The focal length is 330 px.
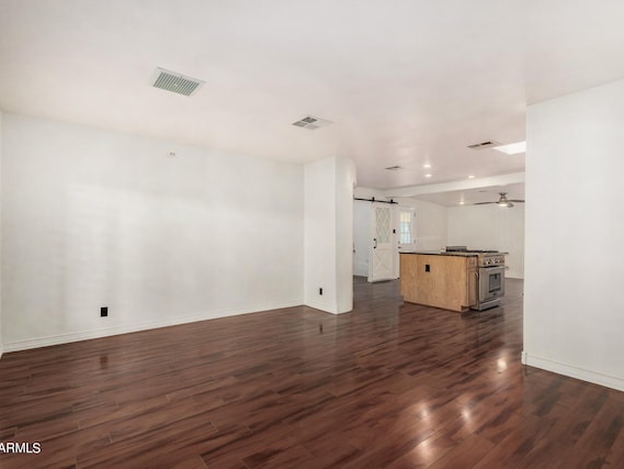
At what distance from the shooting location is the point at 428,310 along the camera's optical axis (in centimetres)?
583

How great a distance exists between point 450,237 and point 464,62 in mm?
10119

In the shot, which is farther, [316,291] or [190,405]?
[316,291]

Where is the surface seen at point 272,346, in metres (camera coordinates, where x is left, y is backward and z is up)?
(0.46, -3.87, -1.29)

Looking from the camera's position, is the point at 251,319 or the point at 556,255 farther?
the point at 251,319

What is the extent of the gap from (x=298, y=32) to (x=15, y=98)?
9.86 feet

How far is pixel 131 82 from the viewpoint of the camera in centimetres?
290

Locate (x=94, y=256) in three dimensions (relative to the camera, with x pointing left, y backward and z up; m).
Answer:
(2.68, -4.15, -0.27)

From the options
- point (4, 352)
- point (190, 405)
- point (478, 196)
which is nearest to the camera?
point (190, 405)

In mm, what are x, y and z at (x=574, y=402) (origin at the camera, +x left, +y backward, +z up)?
(-2008, -2545, -1285)

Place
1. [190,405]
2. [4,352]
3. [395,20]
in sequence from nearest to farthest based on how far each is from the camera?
[395,20]
[190,405]
[4,352]

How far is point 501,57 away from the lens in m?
2.43

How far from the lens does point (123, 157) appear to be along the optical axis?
14.3 feet

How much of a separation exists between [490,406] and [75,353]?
406cm

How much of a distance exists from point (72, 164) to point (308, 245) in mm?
3621

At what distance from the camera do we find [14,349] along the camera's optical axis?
144 inches

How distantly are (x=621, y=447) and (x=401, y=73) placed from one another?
9.53ft

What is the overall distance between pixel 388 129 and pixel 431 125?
492 mm

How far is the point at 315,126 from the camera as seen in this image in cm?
398

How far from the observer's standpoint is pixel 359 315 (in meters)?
5.36

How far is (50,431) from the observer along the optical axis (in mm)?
2208

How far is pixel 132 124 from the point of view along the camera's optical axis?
4001 millimetres

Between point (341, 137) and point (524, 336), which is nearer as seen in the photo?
point (524, 336)
